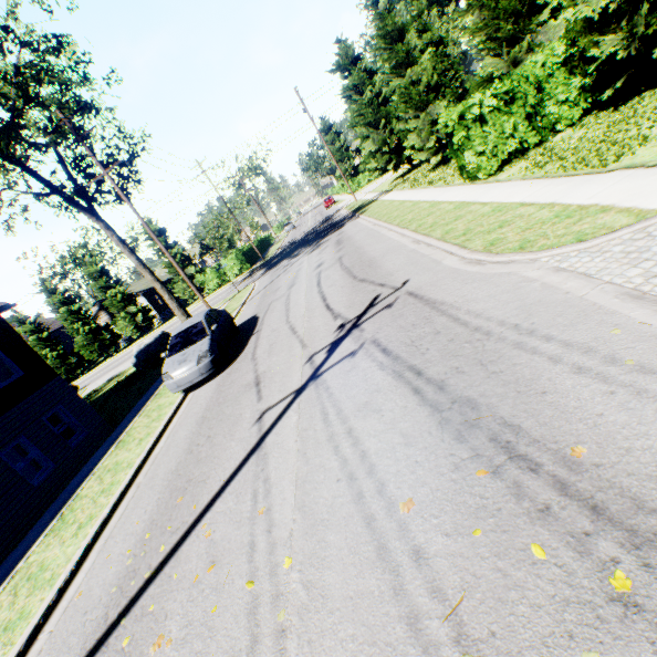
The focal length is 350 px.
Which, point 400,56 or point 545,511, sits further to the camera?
point 400,56

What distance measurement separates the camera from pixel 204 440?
24.8ft

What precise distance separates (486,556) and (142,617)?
4080 millimetres

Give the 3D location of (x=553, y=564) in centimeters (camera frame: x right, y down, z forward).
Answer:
(155, 163, 251)

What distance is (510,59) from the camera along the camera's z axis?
17.0 metres

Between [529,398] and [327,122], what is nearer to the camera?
[529,398]

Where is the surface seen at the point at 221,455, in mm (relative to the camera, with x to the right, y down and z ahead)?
(-1972, 2326, 6561)

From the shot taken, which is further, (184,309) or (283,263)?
(283,263)

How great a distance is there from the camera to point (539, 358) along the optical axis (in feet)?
13.7

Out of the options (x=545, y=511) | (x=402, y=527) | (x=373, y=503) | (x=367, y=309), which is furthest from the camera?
(x=367, y=309)

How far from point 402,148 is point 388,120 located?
2.58 meters

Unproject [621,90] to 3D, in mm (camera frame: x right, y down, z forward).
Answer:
(10170, -8305, 12235)

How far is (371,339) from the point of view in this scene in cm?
718

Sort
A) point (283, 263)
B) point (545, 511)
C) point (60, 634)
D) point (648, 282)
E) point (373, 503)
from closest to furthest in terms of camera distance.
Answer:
point (545, 511), point (373, 503), point (648, 282), point (60, 634), point (283, 263)

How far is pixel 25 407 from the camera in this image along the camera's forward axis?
518 inches

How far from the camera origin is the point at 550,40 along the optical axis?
16507mm

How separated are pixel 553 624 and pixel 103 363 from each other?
51547mm

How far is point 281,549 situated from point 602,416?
3457 mm

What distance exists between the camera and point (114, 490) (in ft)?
25.2

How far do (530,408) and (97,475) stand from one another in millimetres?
10127

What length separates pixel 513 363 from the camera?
14.3 ft

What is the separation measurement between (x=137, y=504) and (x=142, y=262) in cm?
1849

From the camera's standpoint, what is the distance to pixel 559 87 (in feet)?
39.9
